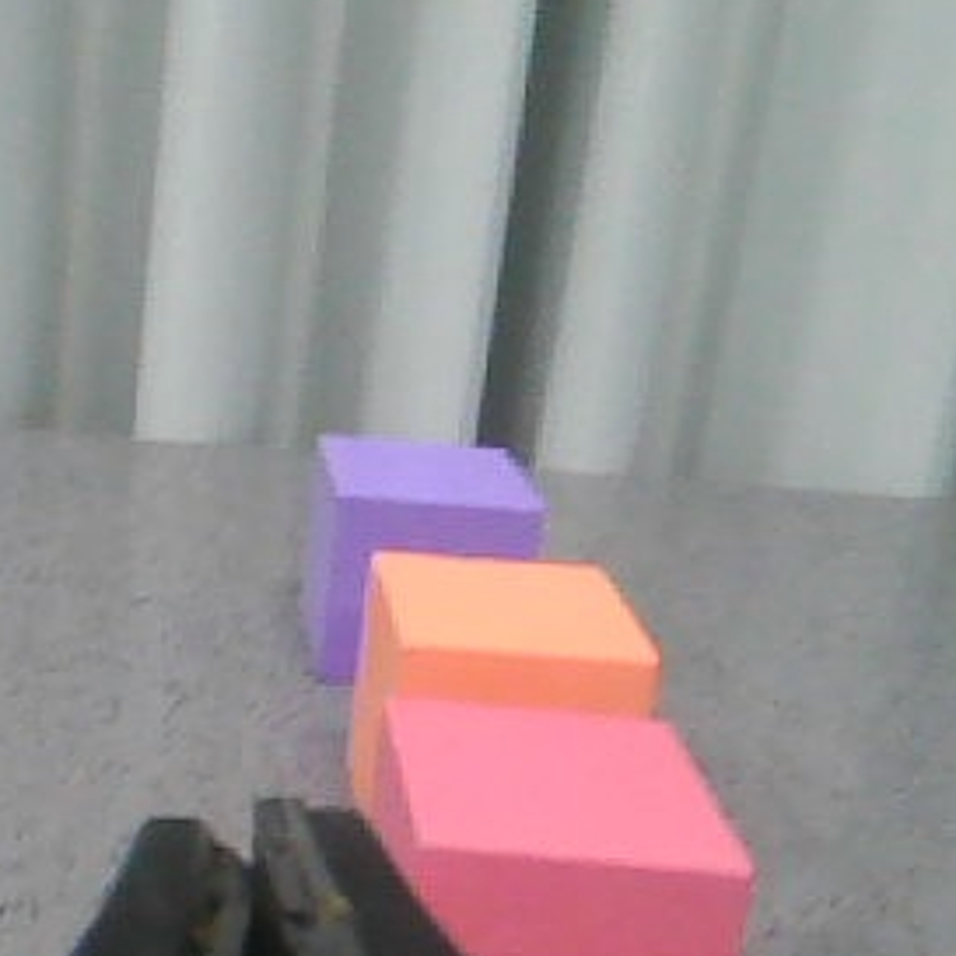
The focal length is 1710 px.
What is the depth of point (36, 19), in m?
0.69
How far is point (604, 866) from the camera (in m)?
0.30
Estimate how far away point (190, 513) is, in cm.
64.3
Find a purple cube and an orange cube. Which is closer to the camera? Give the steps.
Purple cube: pixel (418, 495), depth ≈ 49.5 cm
Orange cube: pixel (488, 632), depth ≈ 39.7 cm
Comparison: 39.7 < 49.5
Closer: orange cube
